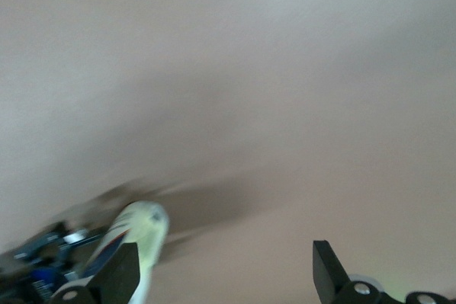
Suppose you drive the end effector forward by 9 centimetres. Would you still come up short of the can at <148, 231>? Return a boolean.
true
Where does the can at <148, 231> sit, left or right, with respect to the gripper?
left
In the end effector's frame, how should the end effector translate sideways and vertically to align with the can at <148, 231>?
left 11.8 centimetres / down 9.1 centimetres
